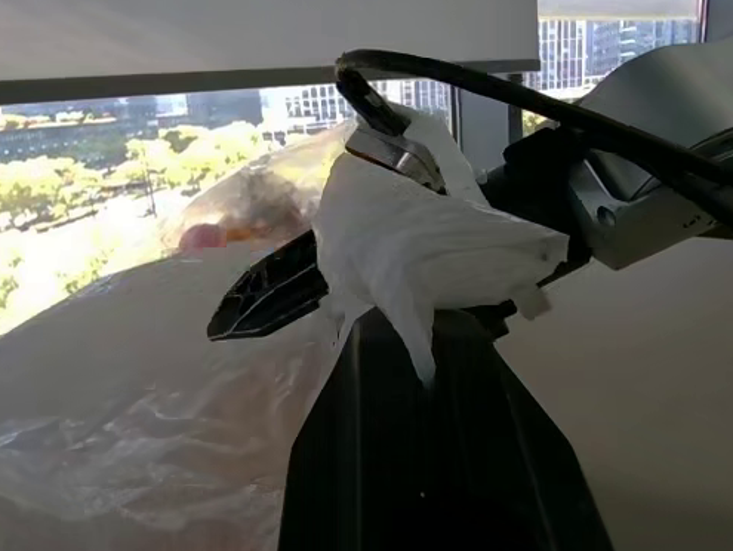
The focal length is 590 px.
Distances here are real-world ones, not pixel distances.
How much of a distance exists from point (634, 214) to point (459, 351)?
0.150 m

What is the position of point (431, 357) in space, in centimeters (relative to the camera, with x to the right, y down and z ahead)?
(0.8, 1.0, 7.2)

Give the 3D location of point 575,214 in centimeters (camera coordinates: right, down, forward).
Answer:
(7.4, -2.2, 21.1)

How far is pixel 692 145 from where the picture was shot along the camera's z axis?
0.183 metres

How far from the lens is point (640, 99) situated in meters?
0.198

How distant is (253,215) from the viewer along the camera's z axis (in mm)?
648

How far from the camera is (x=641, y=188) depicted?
194 millimetres

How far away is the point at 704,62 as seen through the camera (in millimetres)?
203

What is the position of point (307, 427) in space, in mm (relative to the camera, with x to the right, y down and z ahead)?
(-7, 18, 68)

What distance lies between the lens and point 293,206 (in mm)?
648

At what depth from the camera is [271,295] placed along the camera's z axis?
17.7 centimetres

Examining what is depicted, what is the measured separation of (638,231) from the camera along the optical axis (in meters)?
0.204

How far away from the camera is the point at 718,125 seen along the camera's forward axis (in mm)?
182
